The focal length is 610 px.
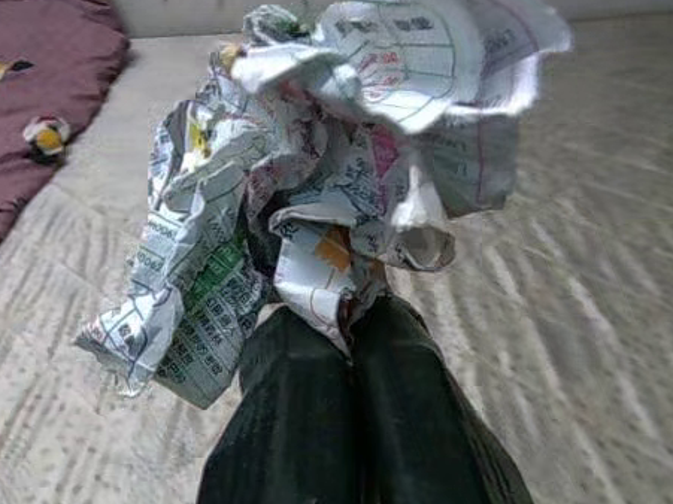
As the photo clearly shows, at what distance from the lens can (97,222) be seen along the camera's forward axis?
74.6 cm

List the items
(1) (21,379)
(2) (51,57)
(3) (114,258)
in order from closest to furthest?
(1) (21,379) → (3) (114,258) → (2) (51,57)

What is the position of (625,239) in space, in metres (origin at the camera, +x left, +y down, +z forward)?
(-0.328, -0.013, 0.720)

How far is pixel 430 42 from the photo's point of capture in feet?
0.253

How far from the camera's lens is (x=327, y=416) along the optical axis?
2.56 inches

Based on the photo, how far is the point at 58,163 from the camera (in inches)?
33.84

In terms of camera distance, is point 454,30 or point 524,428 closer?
point 454,30

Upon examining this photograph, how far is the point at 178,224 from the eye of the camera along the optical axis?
0.091 m

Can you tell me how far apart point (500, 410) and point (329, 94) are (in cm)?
48.9

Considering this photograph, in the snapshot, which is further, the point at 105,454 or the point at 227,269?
the point at 105,454

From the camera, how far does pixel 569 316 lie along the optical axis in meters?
0.616

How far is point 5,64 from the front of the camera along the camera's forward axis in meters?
1.047

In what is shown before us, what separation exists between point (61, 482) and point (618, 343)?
1.668ft

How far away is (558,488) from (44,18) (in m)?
1.146

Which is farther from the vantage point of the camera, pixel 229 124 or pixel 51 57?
pixel 51 57

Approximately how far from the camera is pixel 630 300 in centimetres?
63.6

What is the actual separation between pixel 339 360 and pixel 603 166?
2.827 ft

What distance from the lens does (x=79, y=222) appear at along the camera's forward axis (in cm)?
74.5

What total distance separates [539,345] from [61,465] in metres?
0.438

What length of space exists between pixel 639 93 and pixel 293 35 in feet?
3.537

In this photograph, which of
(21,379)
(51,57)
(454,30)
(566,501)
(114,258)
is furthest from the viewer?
(51,57)

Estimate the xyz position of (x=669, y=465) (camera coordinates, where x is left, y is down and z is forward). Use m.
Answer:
(-0.257, 0.167, 0.482)

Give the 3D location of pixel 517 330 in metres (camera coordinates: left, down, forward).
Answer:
(-0.173, 0.077, 0.600)
